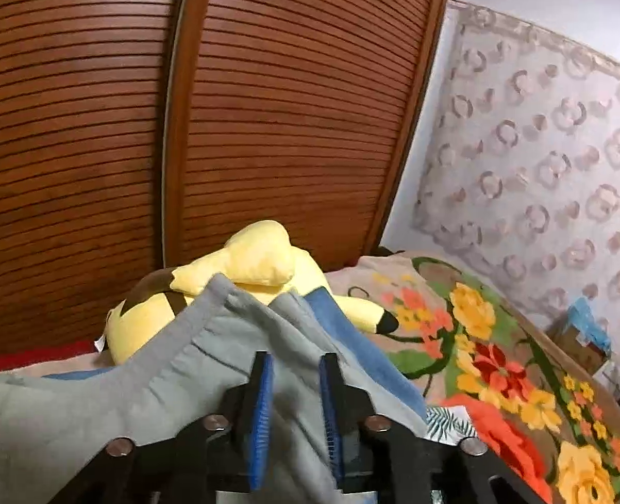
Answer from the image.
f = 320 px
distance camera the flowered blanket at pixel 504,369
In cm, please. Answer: Depth: 74.0 centimetres.
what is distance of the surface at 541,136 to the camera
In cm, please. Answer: 137.5 centimetres, roughly.
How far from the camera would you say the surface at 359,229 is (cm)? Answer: Depth: 118.3 centimetres.
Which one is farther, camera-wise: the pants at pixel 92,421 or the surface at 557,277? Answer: The surface at 557,277 is the more distant one.
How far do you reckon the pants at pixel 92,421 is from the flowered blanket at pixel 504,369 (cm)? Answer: 93.3 centimetres or so.
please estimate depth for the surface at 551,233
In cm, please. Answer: The surface at 551,233 sits about 141.7 centimetres away.
